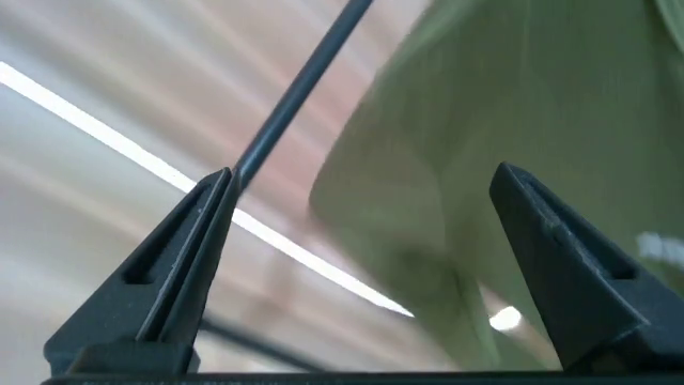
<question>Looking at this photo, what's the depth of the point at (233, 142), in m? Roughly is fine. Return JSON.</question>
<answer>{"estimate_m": 0.63}</answer>
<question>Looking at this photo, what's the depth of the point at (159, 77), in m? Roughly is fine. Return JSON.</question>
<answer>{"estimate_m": 0.55}</answer>
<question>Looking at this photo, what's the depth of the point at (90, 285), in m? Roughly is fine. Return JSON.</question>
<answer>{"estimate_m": 0.53}</answer>
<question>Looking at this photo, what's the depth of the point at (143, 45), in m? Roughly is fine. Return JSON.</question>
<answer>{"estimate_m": 0.52}</answer>
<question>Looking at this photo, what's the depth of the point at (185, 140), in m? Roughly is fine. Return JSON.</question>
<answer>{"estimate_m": 0.58}</answer>
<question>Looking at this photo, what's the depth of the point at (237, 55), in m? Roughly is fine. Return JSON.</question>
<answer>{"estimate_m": 0.59}</answer>
